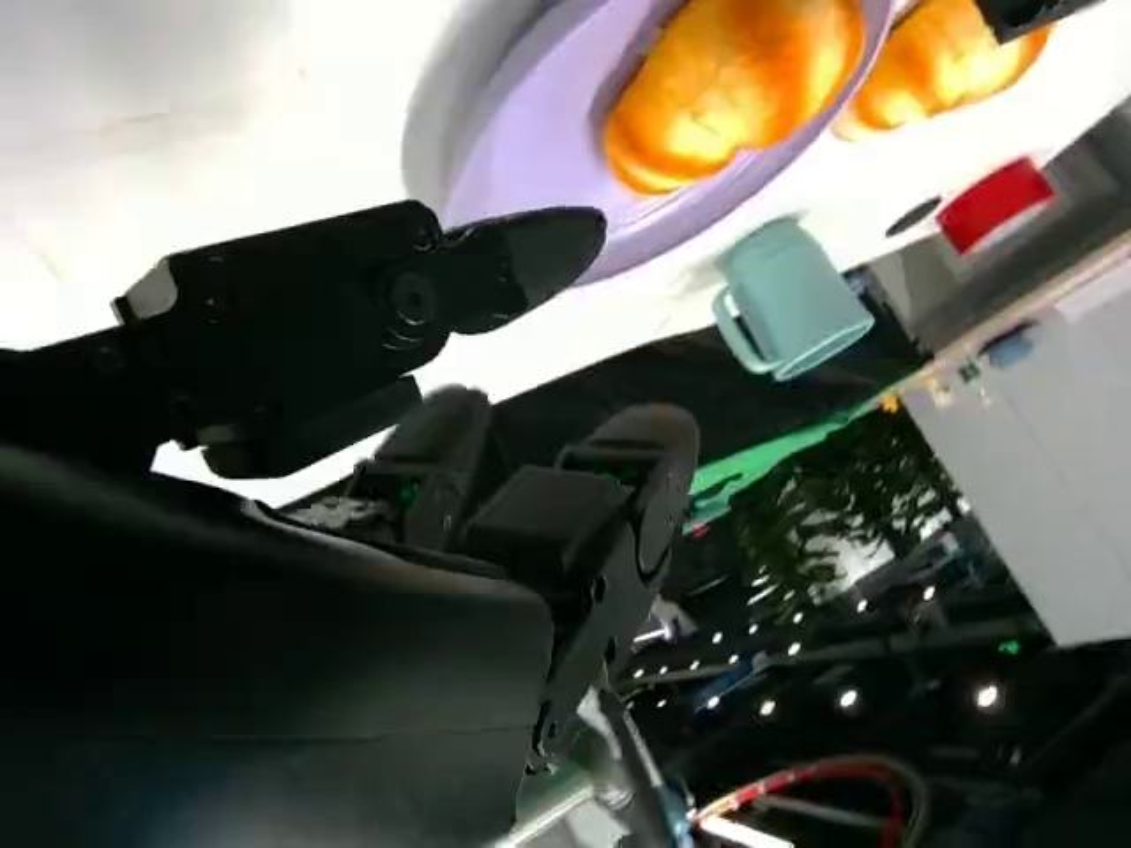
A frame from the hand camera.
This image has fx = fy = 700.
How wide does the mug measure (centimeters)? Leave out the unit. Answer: 9.2
